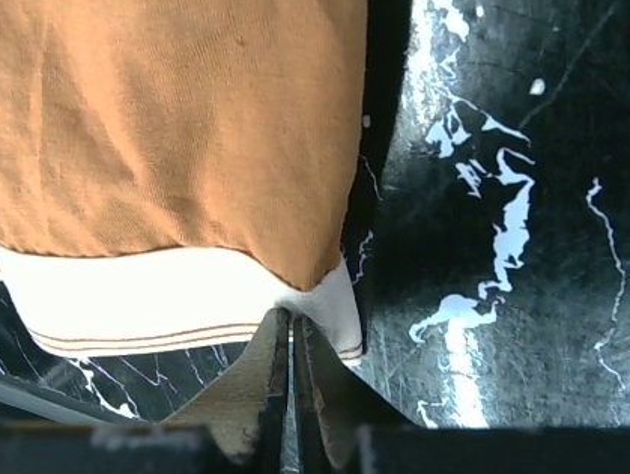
<question>Determine the distance from the spot at <333, 33> to the spot at <504, 404>. I need it in cm.</question>
<answer>about 9.1 centimeters</answer>
<question>What is the depth value of the spot at <504, 404> (cm)?</question>
<answer>about 13.6 centimeters</answer>
<question>How far is the spot at <366, 402> from the spot at <615, 148> (cm)?</question>
<answer>about 5.7 centimeters</answer>
